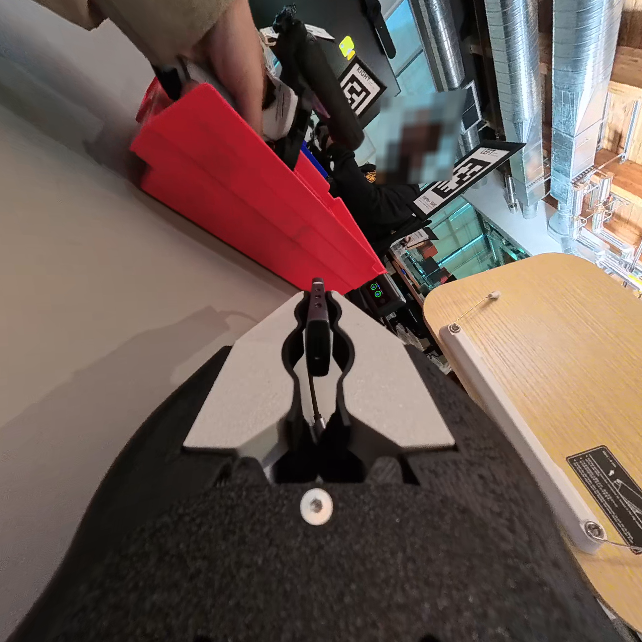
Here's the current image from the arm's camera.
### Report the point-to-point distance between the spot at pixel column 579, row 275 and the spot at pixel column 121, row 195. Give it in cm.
50.5

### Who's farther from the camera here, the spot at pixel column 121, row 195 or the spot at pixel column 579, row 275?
spot at pixel column 579, row 275

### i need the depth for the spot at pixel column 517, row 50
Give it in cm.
275.4

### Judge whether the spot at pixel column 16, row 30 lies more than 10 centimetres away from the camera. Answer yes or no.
yes

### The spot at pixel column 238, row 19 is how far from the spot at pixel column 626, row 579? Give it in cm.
50.9

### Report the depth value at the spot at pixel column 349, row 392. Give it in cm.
7.8

